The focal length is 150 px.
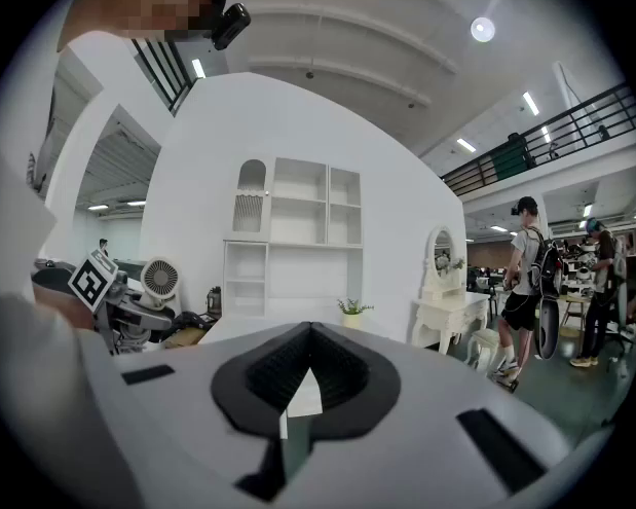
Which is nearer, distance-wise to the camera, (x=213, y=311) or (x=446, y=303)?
(x=213, y=311)

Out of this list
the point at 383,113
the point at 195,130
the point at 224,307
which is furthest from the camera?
the point at 383,113

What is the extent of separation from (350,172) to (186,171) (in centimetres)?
149.7

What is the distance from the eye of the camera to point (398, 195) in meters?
1.532

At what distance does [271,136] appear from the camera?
124.7 cm

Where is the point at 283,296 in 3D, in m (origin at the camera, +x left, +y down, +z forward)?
(0.291, 0.354, 1.264)

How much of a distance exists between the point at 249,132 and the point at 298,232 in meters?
1.131

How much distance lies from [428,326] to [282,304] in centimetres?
138.7

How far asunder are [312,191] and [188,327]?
1.437 m

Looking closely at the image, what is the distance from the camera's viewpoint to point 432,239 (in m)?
1.545

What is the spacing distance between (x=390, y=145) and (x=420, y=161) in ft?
1.629

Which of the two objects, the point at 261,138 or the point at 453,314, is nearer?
the point at 453,314

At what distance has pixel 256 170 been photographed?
3.241 feet

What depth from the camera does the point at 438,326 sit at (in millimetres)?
1153

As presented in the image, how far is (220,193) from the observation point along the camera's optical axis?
3.762 ft

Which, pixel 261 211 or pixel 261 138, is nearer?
pixel 261 211

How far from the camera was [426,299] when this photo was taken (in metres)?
1.451

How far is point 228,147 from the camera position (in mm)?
1153

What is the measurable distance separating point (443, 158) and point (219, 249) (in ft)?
20.737

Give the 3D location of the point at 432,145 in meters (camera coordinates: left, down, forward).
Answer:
(-3.877, -3.622, 3.902)

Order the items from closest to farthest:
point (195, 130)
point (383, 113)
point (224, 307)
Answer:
point (224, 307) < point (195, 130) < point (383, 113)

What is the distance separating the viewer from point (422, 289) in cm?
151.1

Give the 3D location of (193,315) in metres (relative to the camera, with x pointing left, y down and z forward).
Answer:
(0.846, 0.424, 0.858)
